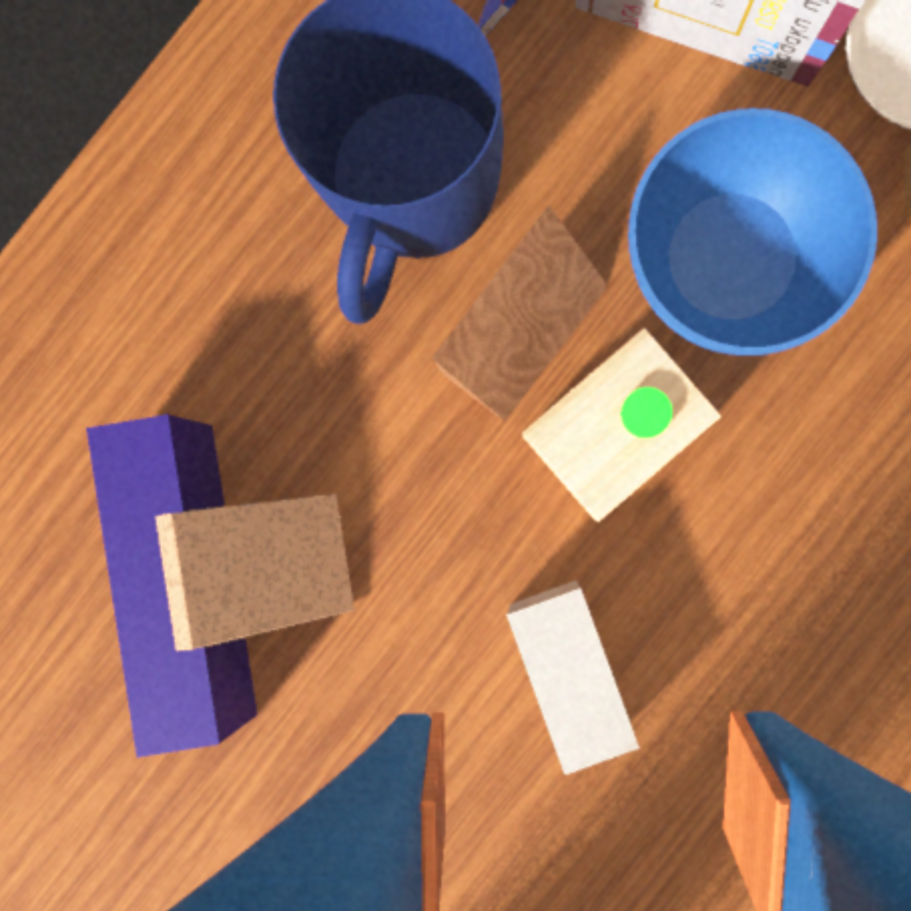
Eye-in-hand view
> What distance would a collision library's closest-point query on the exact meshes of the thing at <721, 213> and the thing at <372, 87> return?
5 cm
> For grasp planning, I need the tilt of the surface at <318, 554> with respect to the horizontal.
51°
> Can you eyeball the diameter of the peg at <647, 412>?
2 cm
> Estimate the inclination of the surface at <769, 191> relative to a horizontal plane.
47°
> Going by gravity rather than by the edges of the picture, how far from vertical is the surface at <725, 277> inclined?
90°
